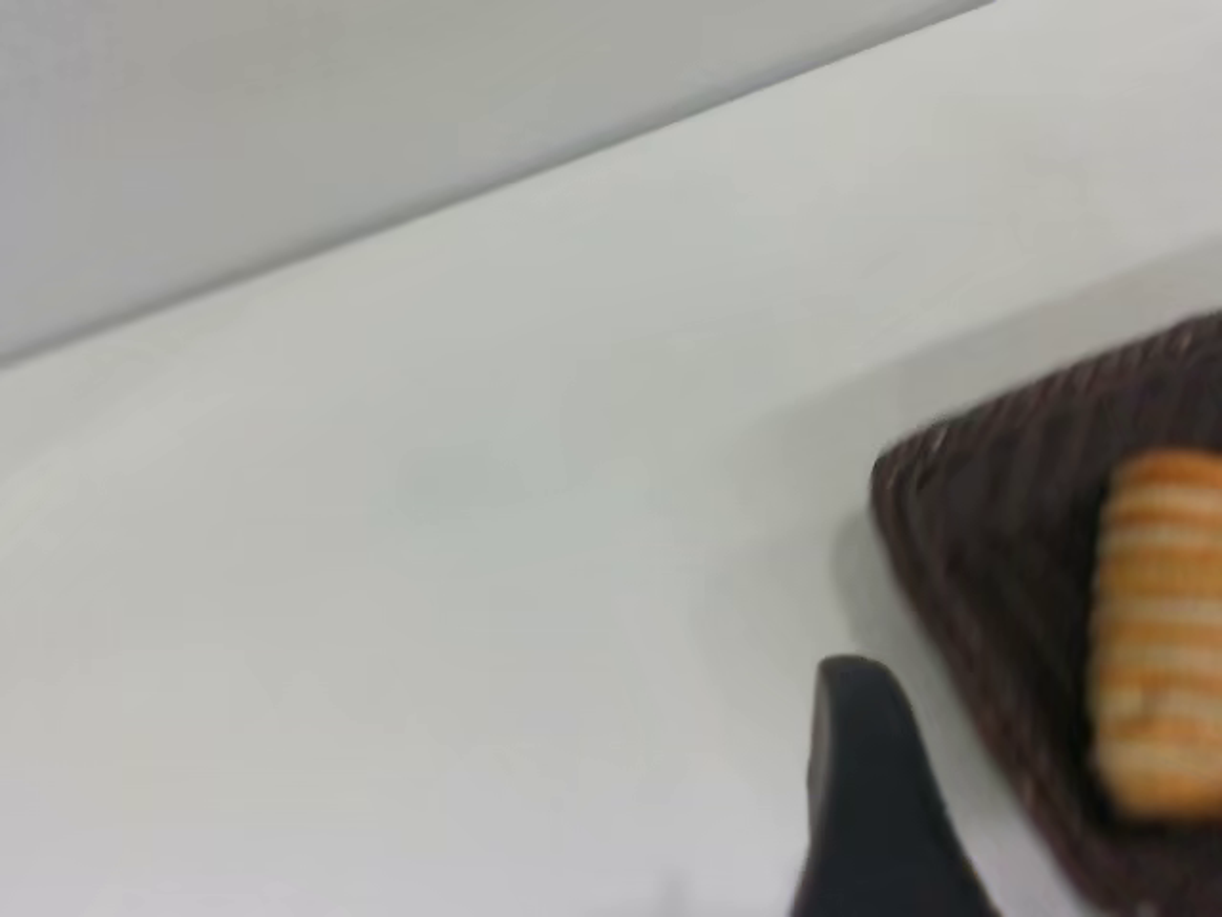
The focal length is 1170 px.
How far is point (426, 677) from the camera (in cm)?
52.6
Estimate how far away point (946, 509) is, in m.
0.480
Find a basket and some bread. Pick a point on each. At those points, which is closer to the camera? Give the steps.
Basket: pixel (965, 526), depth ~ 49.6 cm
Bread: pixel (1161, 631), depth ~ 43.8 cm
Comparison: 43.8 < 49.6
Answer: bread
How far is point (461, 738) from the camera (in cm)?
51.4
